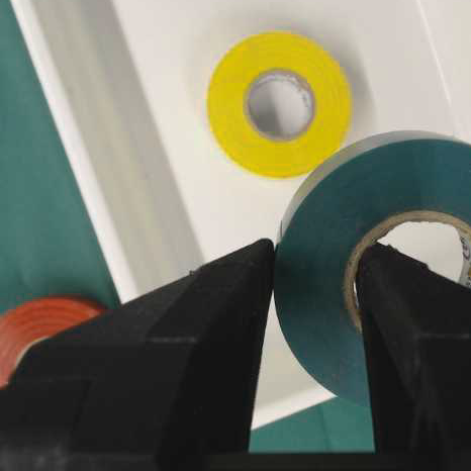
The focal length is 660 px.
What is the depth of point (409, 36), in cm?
36.0
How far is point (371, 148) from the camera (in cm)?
14.3
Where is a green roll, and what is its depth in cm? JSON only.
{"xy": [389, 180], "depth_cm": 14.3}
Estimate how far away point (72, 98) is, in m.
0.30
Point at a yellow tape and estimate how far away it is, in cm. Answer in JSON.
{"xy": [261, 54], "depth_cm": 32.8}
